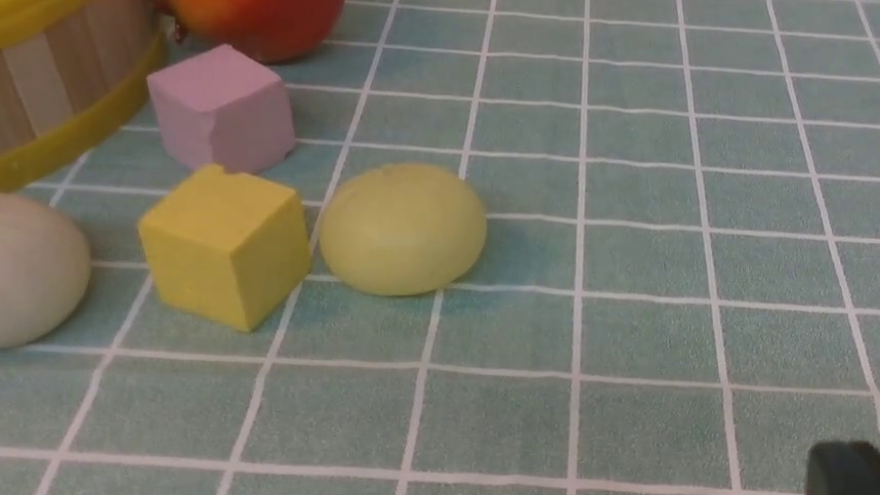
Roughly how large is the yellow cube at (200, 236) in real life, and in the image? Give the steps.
Physical span ≈ 5.4 cm
Endpoints: (143, 216), (305, 273)
Span in the image = √((305 - 143)² + (273 - 216)²) = 172 px
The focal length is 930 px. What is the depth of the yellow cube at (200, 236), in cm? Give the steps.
Depth = focal length · physical span / span in the image = 930 · 5.4 / 172 = 29.2 cm
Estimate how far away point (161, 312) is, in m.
0.310
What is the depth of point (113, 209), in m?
0.347
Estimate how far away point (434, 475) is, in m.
0.268
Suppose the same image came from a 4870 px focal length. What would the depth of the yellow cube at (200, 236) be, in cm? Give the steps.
Depth = focal length · physical span / span in the image = 4870 · 5.4 / 172 = 152.9 cm
